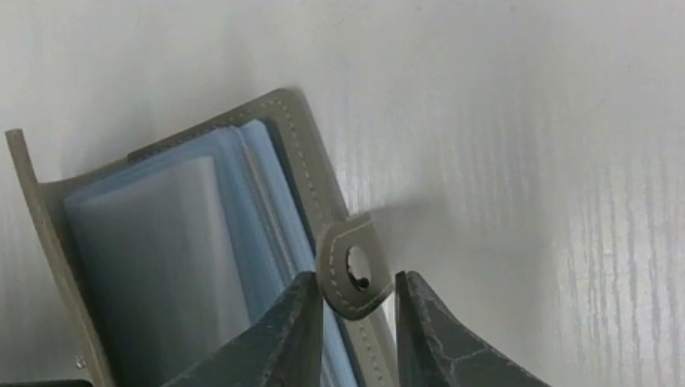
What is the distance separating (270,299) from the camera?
177 millimetres

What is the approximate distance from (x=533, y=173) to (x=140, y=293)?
11.5 cm

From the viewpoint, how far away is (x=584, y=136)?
16.4 cm

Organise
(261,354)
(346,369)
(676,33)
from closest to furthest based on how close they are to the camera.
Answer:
(261,354) < (676,33) < (346,369)

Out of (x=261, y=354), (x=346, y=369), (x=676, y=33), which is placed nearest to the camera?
(x=261, y=354)

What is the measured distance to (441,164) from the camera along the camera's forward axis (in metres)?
0.175

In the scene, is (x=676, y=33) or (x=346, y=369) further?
(x=346, y=369)

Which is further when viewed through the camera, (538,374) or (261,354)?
(538,374)

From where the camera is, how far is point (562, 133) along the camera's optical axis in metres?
0.166

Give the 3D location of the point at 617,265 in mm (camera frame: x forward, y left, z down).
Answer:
(164, -71, 19)

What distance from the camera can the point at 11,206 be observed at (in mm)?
215

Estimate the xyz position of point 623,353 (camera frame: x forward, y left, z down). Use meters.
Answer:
(0.164, -0.073, 0.042)

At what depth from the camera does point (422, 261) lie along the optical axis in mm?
178

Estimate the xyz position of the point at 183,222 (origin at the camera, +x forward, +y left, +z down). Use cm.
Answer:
(18.0, 4.4, 0.8)

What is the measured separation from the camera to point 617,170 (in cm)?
16.3

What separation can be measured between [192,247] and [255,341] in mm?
86

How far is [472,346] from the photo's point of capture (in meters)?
0.096

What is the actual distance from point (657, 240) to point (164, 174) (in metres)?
0.132

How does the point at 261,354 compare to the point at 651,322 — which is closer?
the point at 261,354

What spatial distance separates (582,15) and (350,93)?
6.4 cm

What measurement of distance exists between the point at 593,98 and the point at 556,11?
2.5 cm

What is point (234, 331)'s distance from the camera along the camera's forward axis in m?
0.178

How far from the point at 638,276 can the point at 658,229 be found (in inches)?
0.51
